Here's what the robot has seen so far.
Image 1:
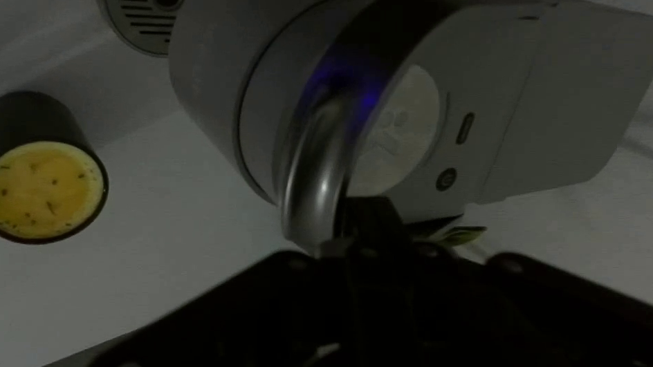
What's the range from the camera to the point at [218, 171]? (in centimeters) 57.5cm or so.
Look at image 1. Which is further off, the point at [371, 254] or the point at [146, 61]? That would be the point at [146, 61].
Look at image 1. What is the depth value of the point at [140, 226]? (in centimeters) Looks like 54.8cm.
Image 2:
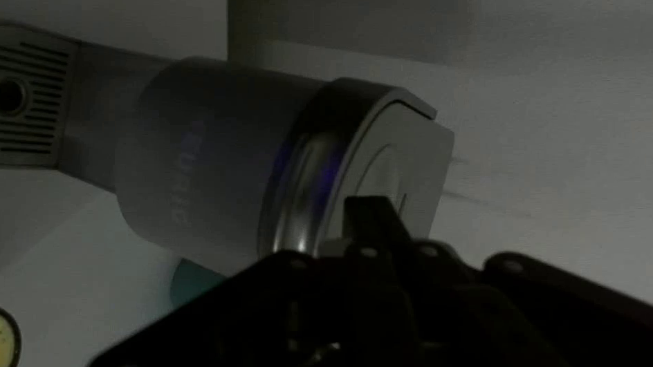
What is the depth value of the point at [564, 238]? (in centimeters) I'd estimate 70.8cm.
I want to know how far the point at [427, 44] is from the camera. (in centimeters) That's 70.1cm.
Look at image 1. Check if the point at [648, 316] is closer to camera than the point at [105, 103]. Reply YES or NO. YES
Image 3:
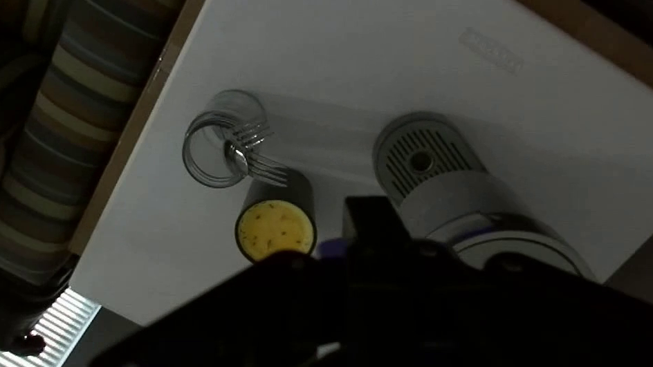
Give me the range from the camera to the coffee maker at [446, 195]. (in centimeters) It's about 38.9cm away.
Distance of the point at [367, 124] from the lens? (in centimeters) 62.2cm, roughly.
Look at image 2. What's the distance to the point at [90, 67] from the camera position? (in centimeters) Somewhere near 41.2cm.
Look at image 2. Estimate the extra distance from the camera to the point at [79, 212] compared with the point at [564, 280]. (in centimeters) 35.5cm behind.
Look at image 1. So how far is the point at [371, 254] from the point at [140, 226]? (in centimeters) 47.4cm or so.
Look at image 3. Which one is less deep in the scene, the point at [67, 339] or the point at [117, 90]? That would be the point at [117, 90].
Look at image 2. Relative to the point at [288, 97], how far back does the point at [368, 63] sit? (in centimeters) Just about 51.0cm.
